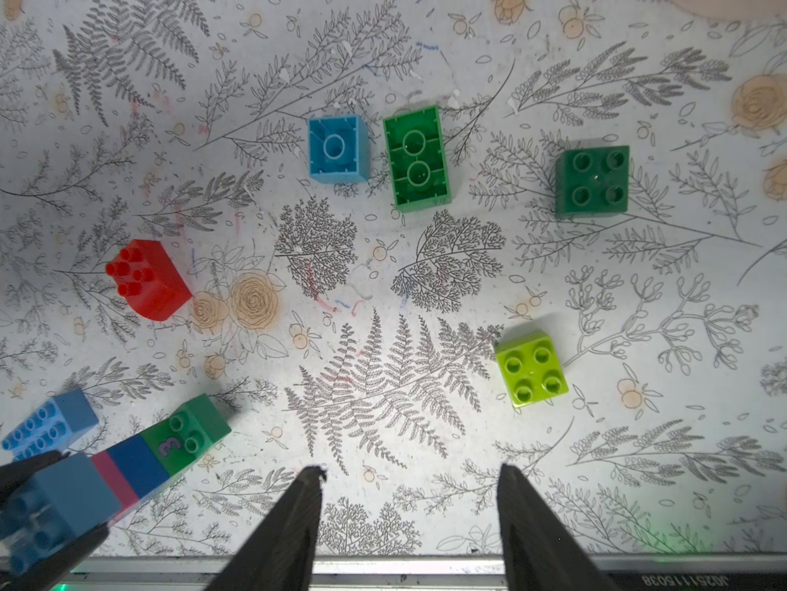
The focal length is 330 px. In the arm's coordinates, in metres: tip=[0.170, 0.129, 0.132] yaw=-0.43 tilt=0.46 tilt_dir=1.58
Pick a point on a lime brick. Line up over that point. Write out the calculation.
Lime brick: at (529, 366)
Spot straight below the gripper: (449, 369)
Error right in the image ~ 0.046 m
Error up in the image ~ 0.009 m
Image right, in the arm's axes = (cos(yaw), sin(yaw)) = (cos(-0.43), sin(-0.43)) = (0.909, -0.417)
Image up, in the arm's axes = (-sin(yaw), cos(yaw)) = (0.417, 0.909)
Move = error right * image right + error up * image up = 0.046 * (0.909, -0.417) + 0.009 * (0.417, 0.909) = (0.046, -0.011) m
New position = tip + move = (0.170, 0.129) + (0.046, -0.011) = (0.216, 0.118) m
Distance to move = sqrt(0.046**2 + (-0.011)**2) = 0.047 m
Lined up before moving (within 0.02 m)? 0.047 >= 0.02, so no
